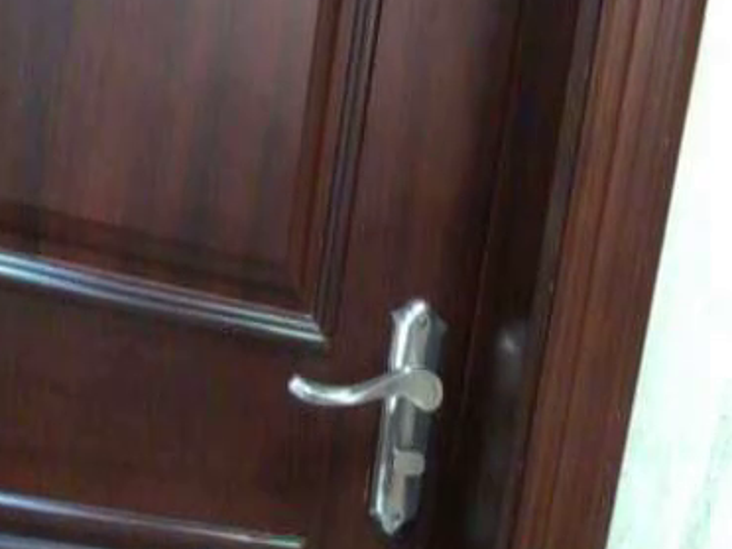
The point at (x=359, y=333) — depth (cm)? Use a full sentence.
The range from the camera to the point at (x=359, y=333) is 52.0 cm.
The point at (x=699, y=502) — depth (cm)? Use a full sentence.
The range from the camera to the point at (x=699, y=502) is 49.0 cm.
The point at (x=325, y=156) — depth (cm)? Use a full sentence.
The range from the camera to the point at (x=325, y=156) is 50.8 cm.
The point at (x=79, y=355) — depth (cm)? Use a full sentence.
The range from the camera to the point at (x=79, y=355) is 47.3 cm.
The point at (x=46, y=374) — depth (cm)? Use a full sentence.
The range from the camera to the point at (x=46, y=374) is 47.0 cm.
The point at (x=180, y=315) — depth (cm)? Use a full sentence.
The range from the camera to the point at (x=180, y=315) is 48.5 cm.
